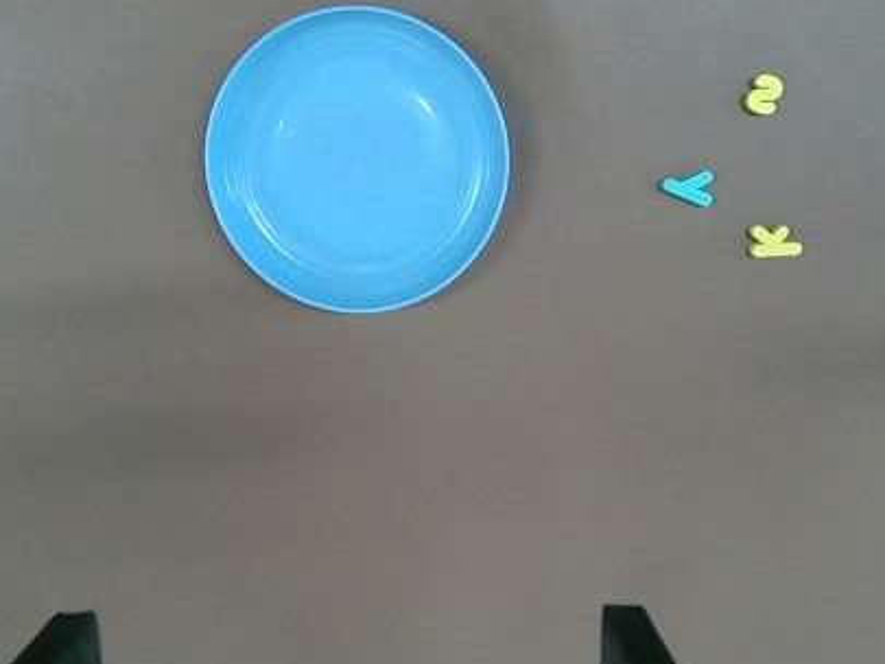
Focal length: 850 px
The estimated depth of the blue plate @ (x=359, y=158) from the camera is 0.567 metres.
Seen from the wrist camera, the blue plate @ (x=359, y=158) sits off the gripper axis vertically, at 0.124 metres up.
